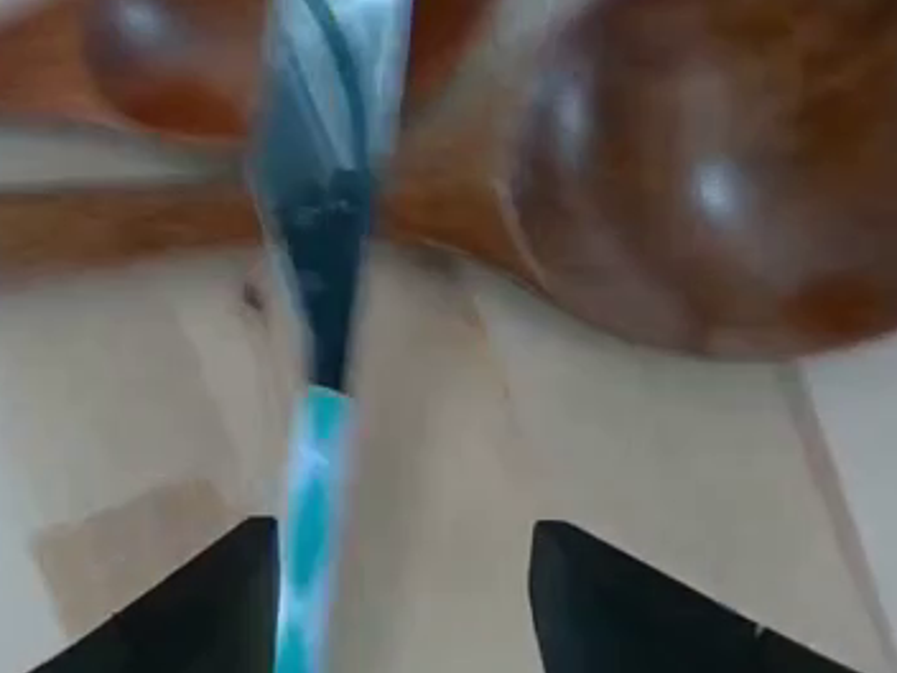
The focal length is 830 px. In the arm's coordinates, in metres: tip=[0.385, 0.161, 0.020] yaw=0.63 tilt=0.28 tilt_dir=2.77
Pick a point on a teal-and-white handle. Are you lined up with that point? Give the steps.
Teal-and-white handle: pixel (307, 495)
Where the gripper would land: (420, 503)
Offset right in the image ≈ -0.018 m
Offset up in the image ≈ 0.003 m
Image right, in the arm's axes = (cos(yaw), sin(yaw)) = (cos(0.63), sin(0.63)) = (0.808, 0.589)
Image up, in the arm's axes = (-sin(yaw), cos(yaw)) = (-0.589, 0.808)
Move = offset right × image right + offset up × image up = -0.018 × (0.808, 0.589) + 0.003 × (-0.589, 0.808) = (-0.016, -0.008) m
Target = tip + move = (0.385, 0.161) + (-0.016, -0.008) = (0.369, 0.153) m
Length of the move = √((-0.016)² + (-0.008)²) = 0.018 m
Lined up (within 0.02 m)? 0.018 < 0.02, so yes
